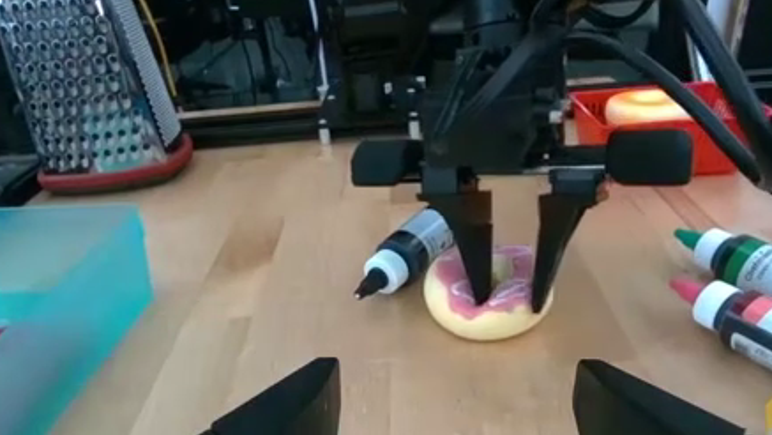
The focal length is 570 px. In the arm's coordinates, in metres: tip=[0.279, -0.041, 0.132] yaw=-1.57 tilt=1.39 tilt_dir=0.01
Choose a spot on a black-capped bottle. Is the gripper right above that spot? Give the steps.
Black-capped bottle: at (407, 253)
Where the gripper would land: below the image
Offset right in the image ~ -0.015 m
Offset up in the image ~ 0.268 m
Image right, in the arm's axes = (cos(yaw), sin(yaw)) = (cos(-1.57), sin(-1.57)) = (0.001, -1.000)
Image up, in the arm's axes = (-sin(yaw), cos(yaw)) = (1.000, 0.001)
Move = offset right * image right + offset up * image up = -0.015 * (0.001, -1.000) + 0.268 * (1.000, 0.001) = (0.268, 0.015) m
Target = tip + move = (0.279, -0.041) + (0.268, 0.015) = (0.547, -0.026) m
Distance to move = sqrt(0.268**2 + 0.015**2) = 0.268 m
Lined up (within 0.02 m)? 0.268 >= 0.02, so no
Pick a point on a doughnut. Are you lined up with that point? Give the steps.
Doughnut: at (451, 317)
Where the gripper would land: below the image
Offset right in the image ~ 0.011 m
Offset up in the image ~ 0.210 m
Image right, in the arm's axes = (cos(yaw), sin(yaw)) = (cos(-1.57), sin(-1.57)) = (0.001, -1.000)
Image up, in the arm's axes = (-sin(yaw), cos(yaw)) = (1.000, 0.001)
Move = offset right * image right + offset up * image up = 0.011 * (0.001, -1.000) + 0.210 * (1.000, 0.001) = (0.210, -0.011) m
Target = tip + move = (0.279, -0.041) + (0.210, -0.011) = (0.489, -0.052) m
Distance to move = sqrt(0.210**2 + (-0.011)**2) = 0.210 m
Lined up (within 0.02 m)? 0.210 >= 0.02, so no
